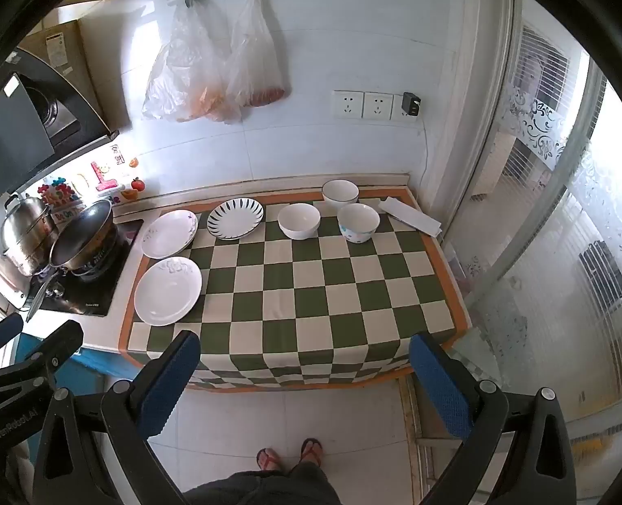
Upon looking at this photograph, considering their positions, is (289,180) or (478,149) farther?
(289,180)

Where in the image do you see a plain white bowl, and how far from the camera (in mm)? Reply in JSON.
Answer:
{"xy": [298, 221], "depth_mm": 724}

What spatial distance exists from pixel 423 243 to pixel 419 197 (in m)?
0.24

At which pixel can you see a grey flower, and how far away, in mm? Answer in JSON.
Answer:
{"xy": [167, 291], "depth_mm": 597}

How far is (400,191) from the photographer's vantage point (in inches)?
33.42

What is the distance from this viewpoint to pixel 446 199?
2.397 feet

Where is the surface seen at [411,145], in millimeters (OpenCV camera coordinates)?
(342, -363, 749)

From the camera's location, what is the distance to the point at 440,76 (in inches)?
21.32

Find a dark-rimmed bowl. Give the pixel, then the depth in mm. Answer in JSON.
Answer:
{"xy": [340, 194], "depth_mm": 782}

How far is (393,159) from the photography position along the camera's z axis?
79.6 cm

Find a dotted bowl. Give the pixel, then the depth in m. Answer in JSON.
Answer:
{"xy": [358, 222], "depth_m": 0.704}

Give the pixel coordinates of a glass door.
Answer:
(550, 228)

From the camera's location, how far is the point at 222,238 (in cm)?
69.8

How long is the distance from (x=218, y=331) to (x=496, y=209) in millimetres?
781

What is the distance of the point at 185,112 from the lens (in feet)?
1.58

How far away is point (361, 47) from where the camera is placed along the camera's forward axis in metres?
0.49

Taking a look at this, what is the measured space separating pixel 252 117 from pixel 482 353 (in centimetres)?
100.9

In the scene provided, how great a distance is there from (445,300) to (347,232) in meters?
0.31

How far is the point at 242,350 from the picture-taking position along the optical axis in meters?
0.50

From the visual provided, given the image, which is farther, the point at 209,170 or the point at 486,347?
the point at 209,170

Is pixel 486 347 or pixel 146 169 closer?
pixel 486 347

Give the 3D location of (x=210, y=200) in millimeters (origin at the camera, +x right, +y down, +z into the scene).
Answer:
(-355, -185, 831)
